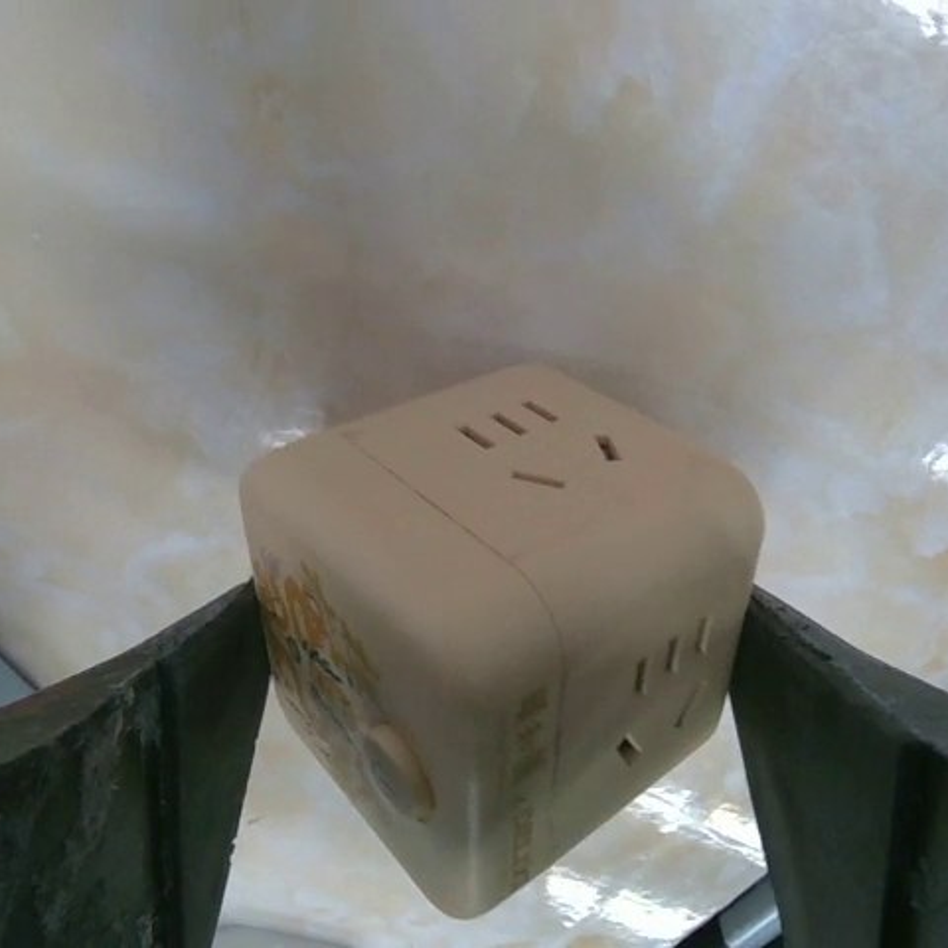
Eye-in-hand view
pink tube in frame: NO
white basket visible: NO
